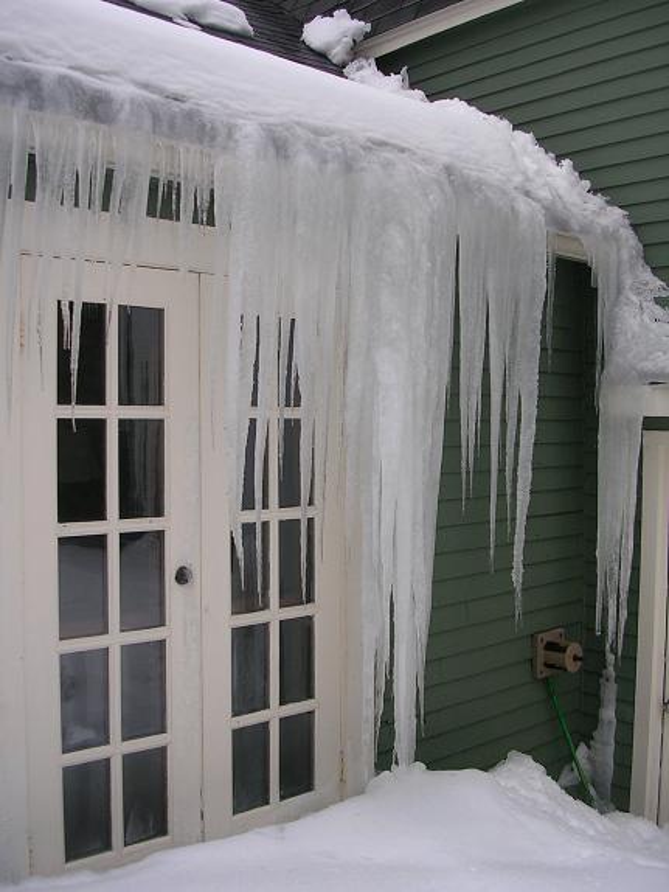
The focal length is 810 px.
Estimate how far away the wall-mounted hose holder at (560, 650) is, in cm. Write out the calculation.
Edges: (554, 628), (554, 676)
Actual size ≈ 23.1 cm
Size in the image = 676 − 628 = 48 px
Distance = focal length × actual size / size in the image = 810 × 23.1 / 48 = 389.8 cm
